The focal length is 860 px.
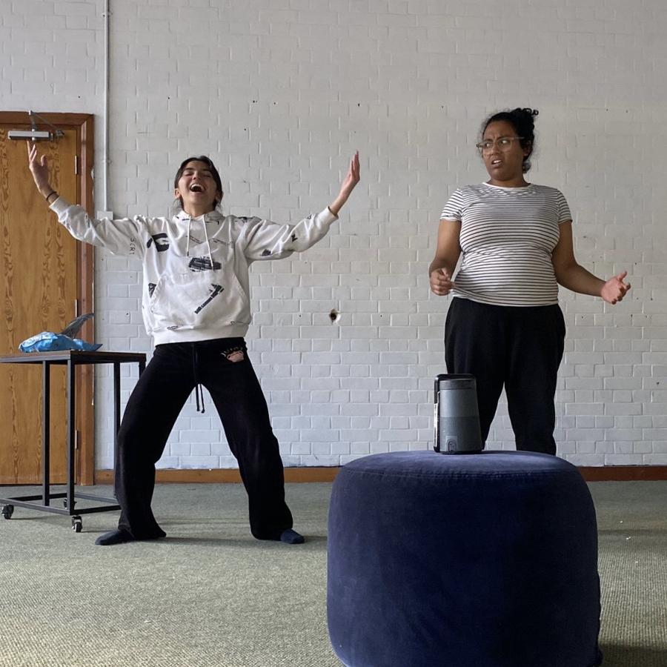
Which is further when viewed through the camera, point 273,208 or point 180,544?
point 273,208

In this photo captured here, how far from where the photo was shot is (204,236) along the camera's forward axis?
343cm

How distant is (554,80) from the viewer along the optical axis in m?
5.77

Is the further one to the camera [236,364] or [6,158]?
[6,158]

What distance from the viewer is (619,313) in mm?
5719

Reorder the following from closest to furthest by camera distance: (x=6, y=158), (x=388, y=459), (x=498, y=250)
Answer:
1. (x=388, y=459)
2. (x=498, y=250)
3. (x=6, y=158)

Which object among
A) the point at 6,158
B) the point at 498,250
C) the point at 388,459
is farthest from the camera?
the point at 6,158

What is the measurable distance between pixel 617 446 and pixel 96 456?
337 centimetres

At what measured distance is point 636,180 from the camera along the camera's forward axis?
5.77 m

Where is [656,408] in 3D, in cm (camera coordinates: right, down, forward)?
(213, 50, 569)

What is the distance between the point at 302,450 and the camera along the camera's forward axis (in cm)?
554

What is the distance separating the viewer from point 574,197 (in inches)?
225

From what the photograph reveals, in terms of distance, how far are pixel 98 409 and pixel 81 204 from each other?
1.30 metres

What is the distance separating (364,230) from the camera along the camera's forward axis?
5629 mm

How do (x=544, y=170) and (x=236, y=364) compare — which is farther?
(x=544, y=170)

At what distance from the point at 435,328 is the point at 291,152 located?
1.48 meters

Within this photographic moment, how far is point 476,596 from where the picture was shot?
1.53 meters

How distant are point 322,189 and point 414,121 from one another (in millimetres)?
754

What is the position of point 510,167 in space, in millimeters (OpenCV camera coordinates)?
(657, -613, 3201)

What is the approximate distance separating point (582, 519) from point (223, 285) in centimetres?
199

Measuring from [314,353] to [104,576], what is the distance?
3.01 metres

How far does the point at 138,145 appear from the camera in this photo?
552cm

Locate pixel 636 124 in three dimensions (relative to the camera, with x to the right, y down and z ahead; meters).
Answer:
(2.03, -1.40, 5.79)
